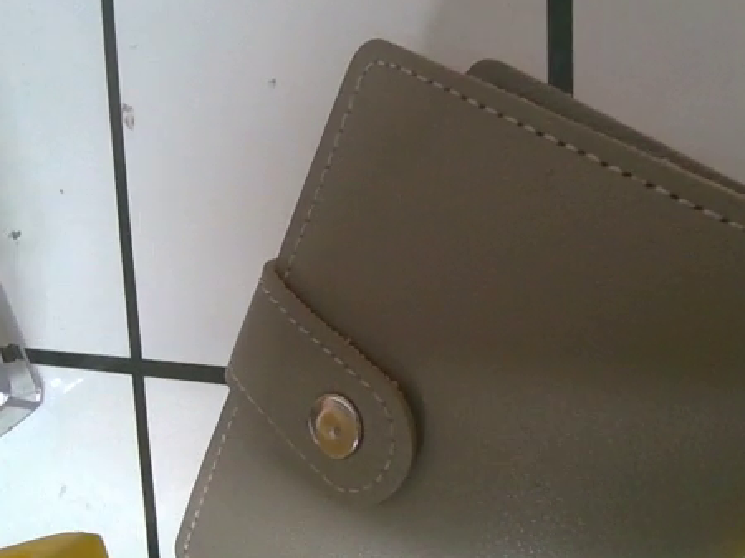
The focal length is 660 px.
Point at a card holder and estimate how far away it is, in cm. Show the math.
Location: (550, 414)
Opposite edges: (251, 305), (743, 556)
Apparent size = sqrt((743 - 251)^2 + (556 - 305)^2) = 552 px
Physical size ≈ 7.9 cm
Depth = focal length * physical size / apparent size = 660 * 7.9 / 552 = 9.4 cm
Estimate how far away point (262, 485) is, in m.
0.113
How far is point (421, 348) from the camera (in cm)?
9.3
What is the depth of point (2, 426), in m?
0.176
